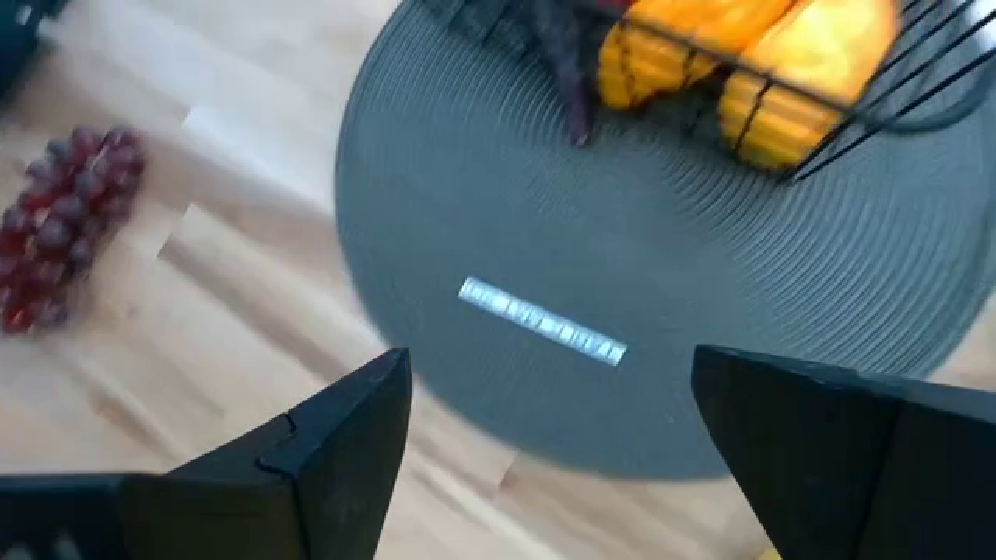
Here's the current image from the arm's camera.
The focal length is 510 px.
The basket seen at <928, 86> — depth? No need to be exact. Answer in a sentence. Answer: The depth of the basket seen at <928, 86> is 11 inches.
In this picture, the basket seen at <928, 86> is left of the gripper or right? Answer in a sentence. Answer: With the gripper as reference, the basket seen at <928, 86> sits to the right.
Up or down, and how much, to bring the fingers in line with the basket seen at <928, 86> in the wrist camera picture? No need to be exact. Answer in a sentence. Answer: In the eye-in-hand camera, the up/down gap between the gripper's aim and the basket seen at <928, 86> is 2 inches up.
